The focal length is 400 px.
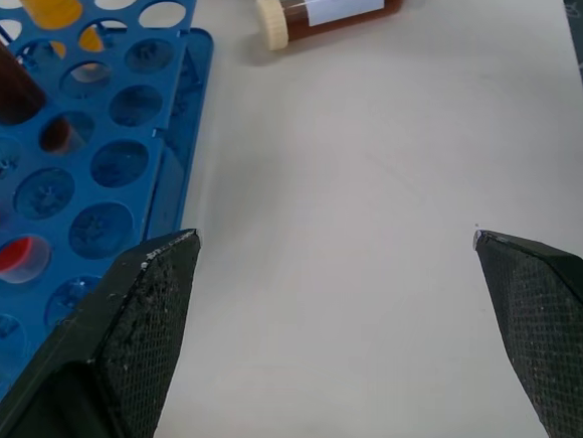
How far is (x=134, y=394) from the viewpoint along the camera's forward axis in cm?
6.4

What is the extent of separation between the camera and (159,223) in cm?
19.4

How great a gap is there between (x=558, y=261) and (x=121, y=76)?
0.217 m

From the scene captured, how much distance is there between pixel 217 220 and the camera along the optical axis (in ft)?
0.729

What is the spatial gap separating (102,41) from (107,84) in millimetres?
39

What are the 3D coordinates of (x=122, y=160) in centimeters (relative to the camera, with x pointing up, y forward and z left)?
(3.0, 20.2, 8.6)

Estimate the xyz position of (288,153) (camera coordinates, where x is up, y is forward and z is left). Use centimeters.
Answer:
(3.9, 23.9, 0.1)

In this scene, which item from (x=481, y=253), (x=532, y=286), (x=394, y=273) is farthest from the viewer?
(x=394, y=273)

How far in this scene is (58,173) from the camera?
191mm

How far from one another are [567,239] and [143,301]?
22.1 centimetres

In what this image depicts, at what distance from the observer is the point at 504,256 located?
8.5 cm

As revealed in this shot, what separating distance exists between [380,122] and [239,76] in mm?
100

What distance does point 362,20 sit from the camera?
280mm

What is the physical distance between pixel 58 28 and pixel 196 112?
8.8cm

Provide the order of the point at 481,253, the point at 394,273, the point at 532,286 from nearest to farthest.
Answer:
1. the point at 532,286
2. the point at 481,253
3. the point at 394,273

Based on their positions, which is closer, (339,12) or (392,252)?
(392,252)

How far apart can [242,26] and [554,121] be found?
221 mm

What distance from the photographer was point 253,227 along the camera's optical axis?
219 mm

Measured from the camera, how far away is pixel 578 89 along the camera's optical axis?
25.1cm

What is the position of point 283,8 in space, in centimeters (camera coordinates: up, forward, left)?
(13.6, 25.2, 0.5)

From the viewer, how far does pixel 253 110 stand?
25.5cm

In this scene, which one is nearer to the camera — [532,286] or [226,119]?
[532,286]

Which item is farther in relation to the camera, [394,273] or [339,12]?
[339,12]
